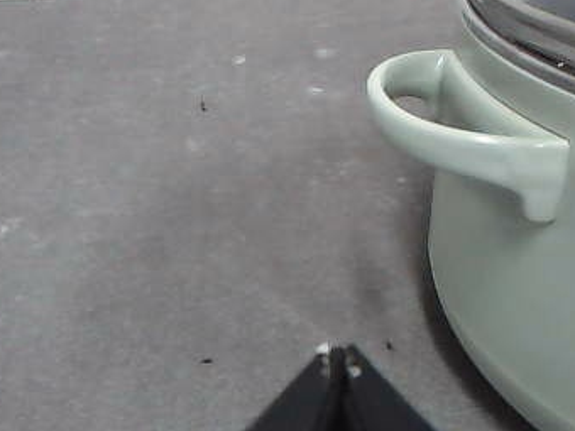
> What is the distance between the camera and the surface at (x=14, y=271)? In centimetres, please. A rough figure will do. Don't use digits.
thirty-six centimetres
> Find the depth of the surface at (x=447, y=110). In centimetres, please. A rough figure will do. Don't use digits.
twenty-four centimetres
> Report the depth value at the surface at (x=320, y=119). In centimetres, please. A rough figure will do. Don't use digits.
forty-nine centimetres
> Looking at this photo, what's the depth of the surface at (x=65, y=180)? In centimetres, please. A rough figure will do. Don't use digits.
forty-four centimetres
